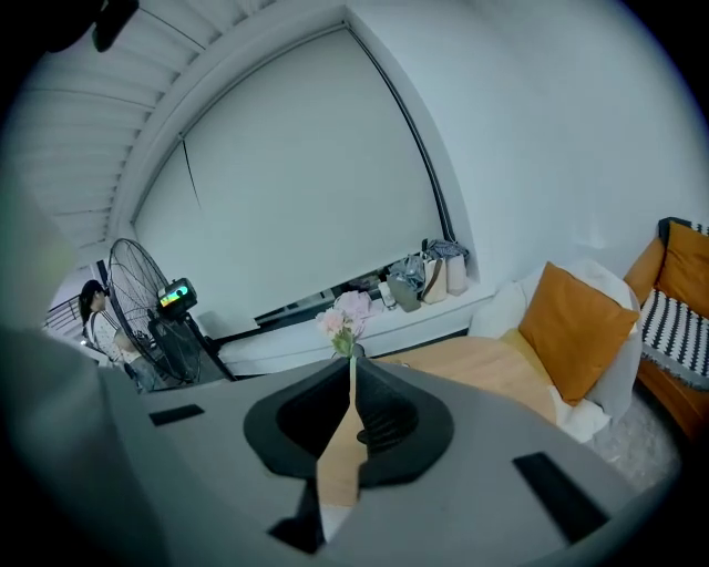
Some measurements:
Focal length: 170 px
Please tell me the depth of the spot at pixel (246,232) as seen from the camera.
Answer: 1029 millimeters.
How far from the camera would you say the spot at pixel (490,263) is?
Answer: 773 millimeters.
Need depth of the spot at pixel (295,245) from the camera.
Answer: 1052 millimeters.
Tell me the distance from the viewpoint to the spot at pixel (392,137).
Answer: 797 millimeters.
